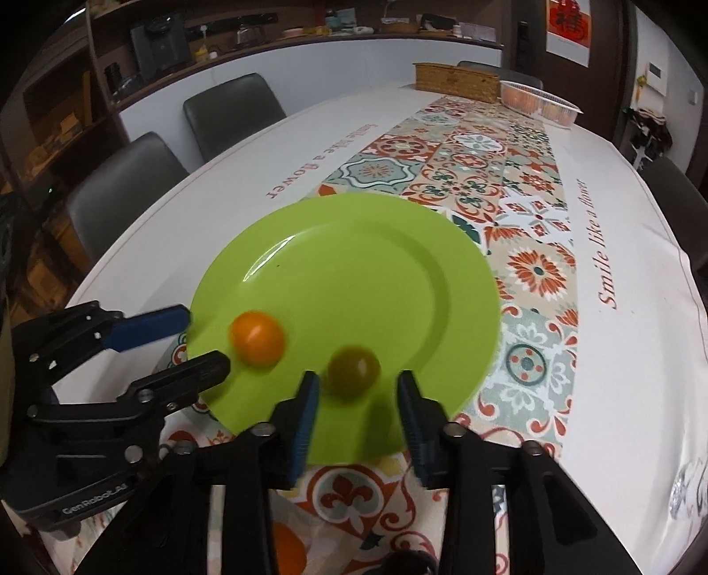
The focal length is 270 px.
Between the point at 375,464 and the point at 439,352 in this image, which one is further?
the point at 439,352

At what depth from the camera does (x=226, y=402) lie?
0.139m

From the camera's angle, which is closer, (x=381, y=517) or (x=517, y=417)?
(x=381, y=517)

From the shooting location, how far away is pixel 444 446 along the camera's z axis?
68 mm

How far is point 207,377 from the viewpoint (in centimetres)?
11.0

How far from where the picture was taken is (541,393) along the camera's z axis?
0.458 feet

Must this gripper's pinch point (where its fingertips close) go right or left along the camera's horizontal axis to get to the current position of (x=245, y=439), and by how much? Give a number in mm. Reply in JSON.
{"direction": "left", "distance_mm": 34}

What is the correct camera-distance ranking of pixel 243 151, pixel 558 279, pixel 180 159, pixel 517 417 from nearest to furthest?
pixel 517 417 < pixel 558 279 < pixel 243 151 < pixel 180 159

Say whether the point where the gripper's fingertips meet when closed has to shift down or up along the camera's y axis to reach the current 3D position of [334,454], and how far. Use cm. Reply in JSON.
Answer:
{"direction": "down", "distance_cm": 3.6}

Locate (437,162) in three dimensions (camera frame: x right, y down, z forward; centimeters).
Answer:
(10.3, -18.6, 31.2)

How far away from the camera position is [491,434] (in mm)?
131

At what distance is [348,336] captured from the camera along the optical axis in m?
0.173

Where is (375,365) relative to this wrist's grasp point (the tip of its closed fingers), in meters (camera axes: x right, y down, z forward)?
(0.008, -0.005, 0.009)

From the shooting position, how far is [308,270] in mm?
208

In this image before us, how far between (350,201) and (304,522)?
0.245 metres

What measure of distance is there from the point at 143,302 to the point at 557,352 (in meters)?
0.372

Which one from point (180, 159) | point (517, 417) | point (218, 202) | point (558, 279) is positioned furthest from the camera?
point (180, 159)

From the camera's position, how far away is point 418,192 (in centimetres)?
26.9

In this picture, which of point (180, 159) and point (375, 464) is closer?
point (375, 464)

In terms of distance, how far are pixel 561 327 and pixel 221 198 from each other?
401 mm

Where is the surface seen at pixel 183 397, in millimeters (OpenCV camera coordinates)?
(-73, 39, 93)

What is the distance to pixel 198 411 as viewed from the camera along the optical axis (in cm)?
15.3

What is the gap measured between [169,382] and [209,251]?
7.61 inches

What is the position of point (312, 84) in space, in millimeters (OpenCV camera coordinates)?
(-235, -1130, 1050)

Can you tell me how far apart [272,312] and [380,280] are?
8.1cm

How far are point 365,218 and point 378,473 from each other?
0.629ft

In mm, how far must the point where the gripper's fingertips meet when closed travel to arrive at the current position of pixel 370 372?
7
